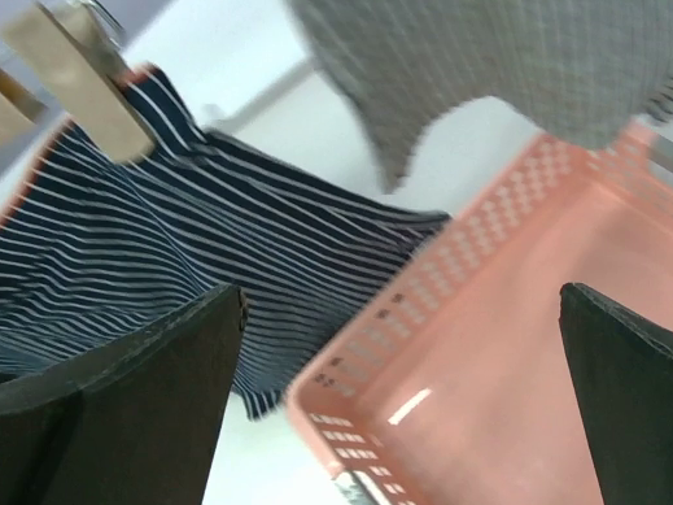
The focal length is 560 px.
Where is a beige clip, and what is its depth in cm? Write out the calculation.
Position in the image: (38, 39)
Endpoints: (61, 103), (102, 65)
Size in pixels = sqrt((102 - 61)**2 + (103 - 65)**2) = 56 px
Real size ~ 1.9 cm
Distance from the camera = focal length * real size / size in pixels = 560 * 1.9 / 56 = 19.0 cm
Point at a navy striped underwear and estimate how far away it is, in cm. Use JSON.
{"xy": [114, 240], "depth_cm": 25.2}
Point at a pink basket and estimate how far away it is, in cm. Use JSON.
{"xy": [436, 413], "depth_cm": 40.9}
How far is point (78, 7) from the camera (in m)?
0.179
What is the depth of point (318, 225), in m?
0.284
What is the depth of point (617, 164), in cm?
40.6
